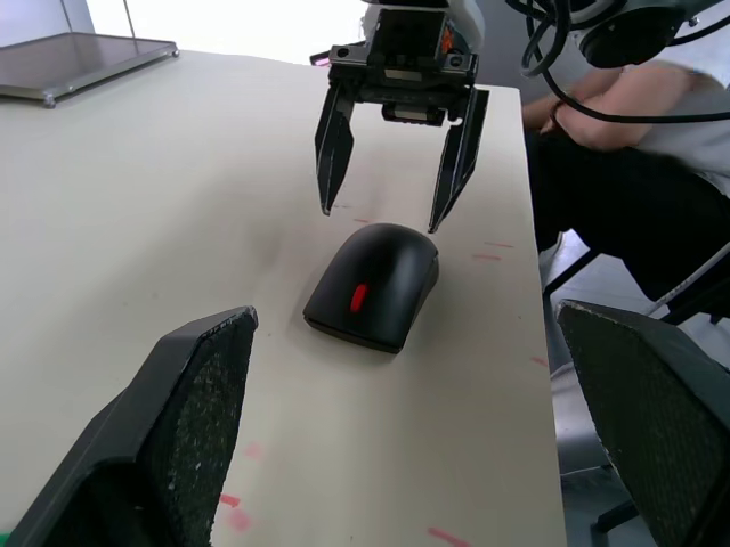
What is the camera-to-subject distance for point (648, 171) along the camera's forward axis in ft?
2.884

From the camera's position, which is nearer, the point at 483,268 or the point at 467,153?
the point at 467,153

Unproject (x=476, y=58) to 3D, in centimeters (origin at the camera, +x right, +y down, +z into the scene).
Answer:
(5.2, -10.6, 21.6)

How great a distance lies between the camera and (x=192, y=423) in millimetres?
67

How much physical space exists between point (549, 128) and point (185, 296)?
0.869 metres

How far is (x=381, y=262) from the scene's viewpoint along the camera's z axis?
26.1 cm

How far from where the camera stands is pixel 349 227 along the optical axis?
34.6cm

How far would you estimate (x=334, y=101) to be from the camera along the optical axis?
25.1 cm

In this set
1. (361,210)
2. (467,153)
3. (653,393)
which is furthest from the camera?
(361,210)

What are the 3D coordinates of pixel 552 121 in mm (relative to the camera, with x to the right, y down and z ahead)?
(378, -321, 917)

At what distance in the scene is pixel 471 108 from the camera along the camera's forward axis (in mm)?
228

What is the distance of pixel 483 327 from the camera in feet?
0.871

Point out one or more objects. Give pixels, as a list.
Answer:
- table (137, 206)

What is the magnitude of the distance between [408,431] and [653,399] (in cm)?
14.9

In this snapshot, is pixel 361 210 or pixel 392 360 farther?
pixel 361 210

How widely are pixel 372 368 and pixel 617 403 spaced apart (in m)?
0.164

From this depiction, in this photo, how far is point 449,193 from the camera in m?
0.226

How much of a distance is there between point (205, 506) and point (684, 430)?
7.3cm
